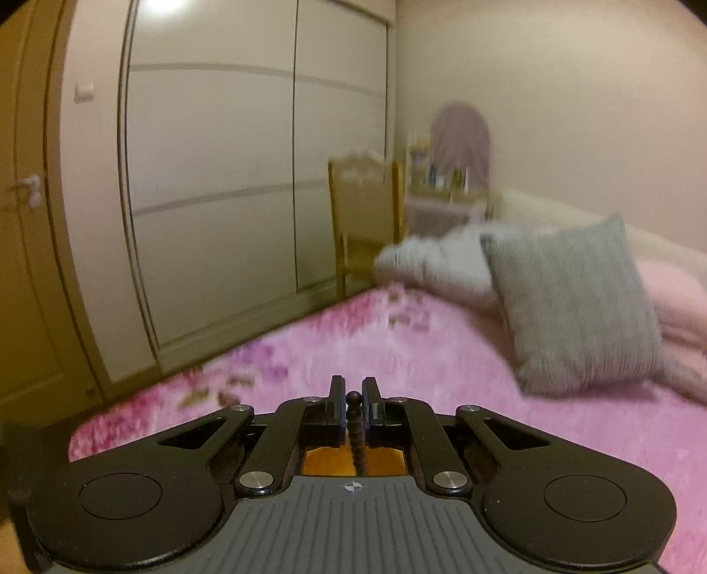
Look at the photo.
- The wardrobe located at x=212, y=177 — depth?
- 1.35 m.
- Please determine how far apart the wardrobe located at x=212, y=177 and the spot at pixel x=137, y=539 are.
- 1.58 m.
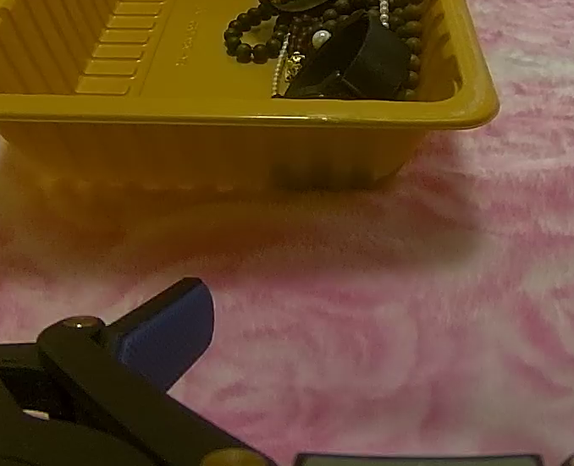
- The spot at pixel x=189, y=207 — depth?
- 0.26 m.
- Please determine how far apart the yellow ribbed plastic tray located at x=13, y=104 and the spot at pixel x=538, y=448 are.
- 0.21 m.
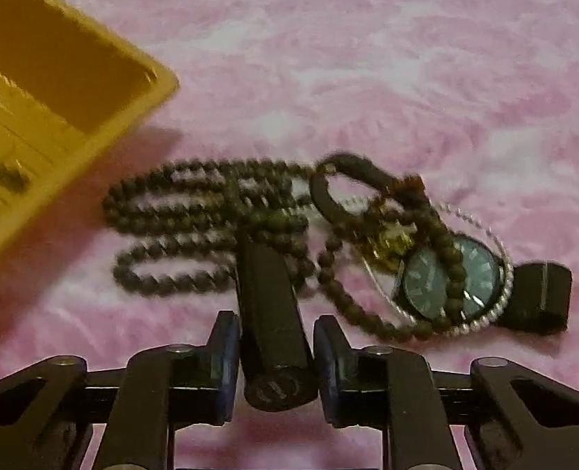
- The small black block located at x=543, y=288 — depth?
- 0.20 m.
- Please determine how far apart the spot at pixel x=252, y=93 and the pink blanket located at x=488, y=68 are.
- 0.21 m.
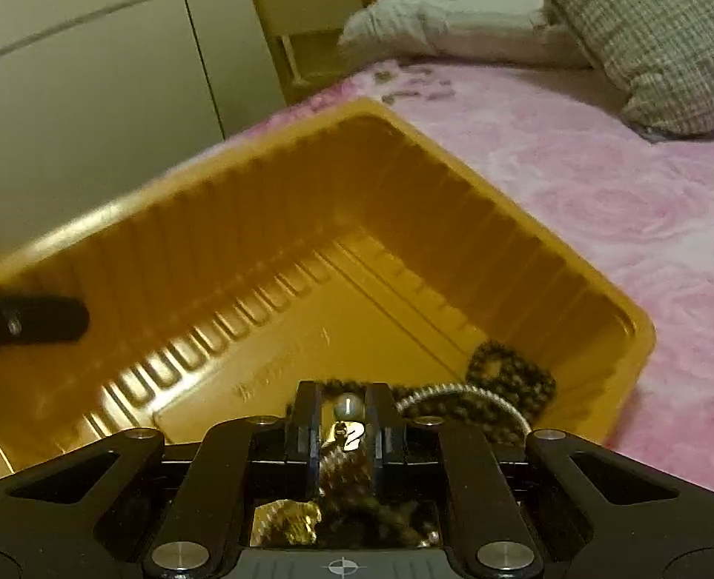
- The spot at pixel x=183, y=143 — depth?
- 1.72 m.
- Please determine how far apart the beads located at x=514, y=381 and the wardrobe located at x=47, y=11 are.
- 1.53 m.
